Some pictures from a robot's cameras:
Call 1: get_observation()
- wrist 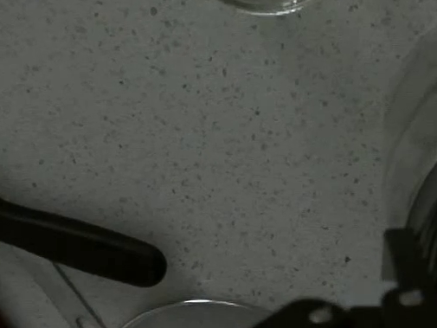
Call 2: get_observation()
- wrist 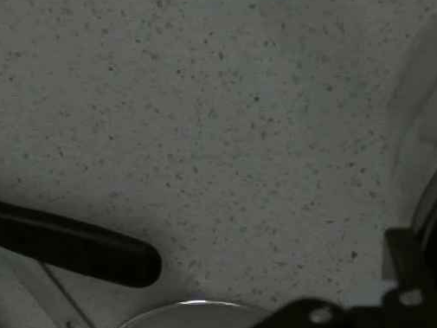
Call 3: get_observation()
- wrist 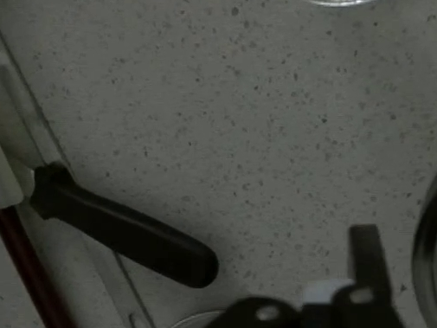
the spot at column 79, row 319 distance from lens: 459 millimeters.
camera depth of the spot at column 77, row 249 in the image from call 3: 442 millimeters.
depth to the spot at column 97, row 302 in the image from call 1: 432 millimeters.
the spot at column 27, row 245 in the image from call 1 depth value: 402 millimeters.
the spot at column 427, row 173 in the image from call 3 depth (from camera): 326 millimeters.
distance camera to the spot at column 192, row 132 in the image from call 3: 381 millimeters.
